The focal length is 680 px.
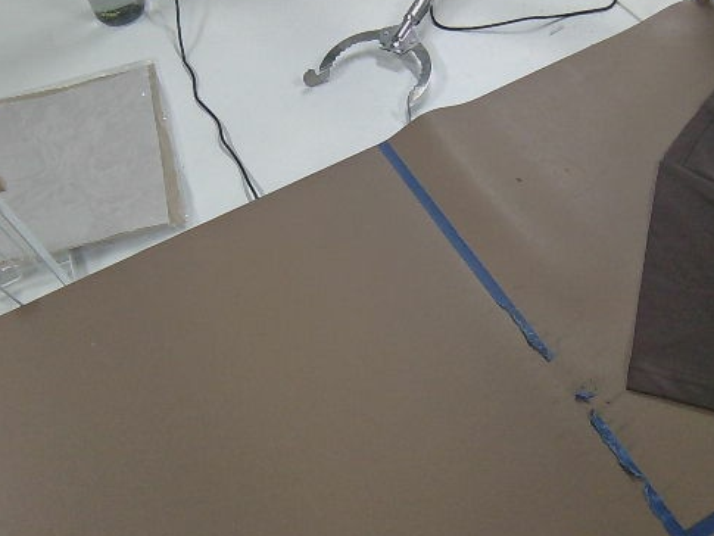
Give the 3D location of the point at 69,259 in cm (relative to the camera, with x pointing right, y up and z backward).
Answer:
(-29.7, 0.8, -71.8)

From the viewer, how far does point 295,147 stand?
30.87 inches

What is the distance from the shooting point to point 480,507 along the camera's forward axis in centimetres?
44.5

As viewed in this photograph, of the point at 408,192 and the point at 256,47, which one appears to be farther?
the point at 256,47

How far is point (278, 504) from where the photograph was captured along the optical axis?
46.1 centimetres

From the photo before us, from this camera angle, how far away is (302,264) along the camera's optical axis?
56.6 centimetres

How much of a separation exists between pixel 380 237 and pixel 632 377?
22.4 centimetres

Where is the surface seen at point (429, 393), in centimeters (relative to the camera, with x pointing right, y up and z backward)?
(5.2, -9.1, -49.2)

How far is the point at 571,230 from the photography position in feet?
1.825

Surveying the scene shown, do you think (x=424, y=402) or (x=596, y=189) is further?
(x=596, y=189)

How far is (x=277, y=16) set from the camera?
0.917m

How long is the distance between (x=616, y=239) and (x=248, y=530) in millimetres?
356

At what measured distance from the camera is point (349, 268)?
55.9 centimetres

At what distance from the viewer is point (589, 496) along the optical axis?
44.0 cm

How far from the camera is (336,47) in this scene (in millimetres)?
845

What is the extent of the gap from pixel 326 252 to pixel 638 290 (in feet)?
0.814

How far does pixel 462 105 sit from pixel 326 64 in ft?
0.822

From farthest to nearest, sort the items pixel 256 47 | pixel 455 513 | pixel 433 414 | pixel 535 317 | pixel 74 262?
pixel 256 47, pixel 74 262, pixel 535 317, pixel 433 414, pixel 455 513

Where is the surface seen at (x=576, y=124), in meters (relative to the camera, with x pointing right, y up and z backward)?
(0.198, 0.130, -0.618)

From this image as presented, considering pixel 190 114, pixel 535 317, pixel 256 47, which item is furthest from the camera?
pixel 256 47

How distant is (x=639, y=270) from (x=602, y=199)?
73 millimetres

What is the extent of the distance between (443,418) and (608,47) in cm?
41.5

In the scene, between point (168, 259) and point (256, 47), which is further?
point (256, 47)
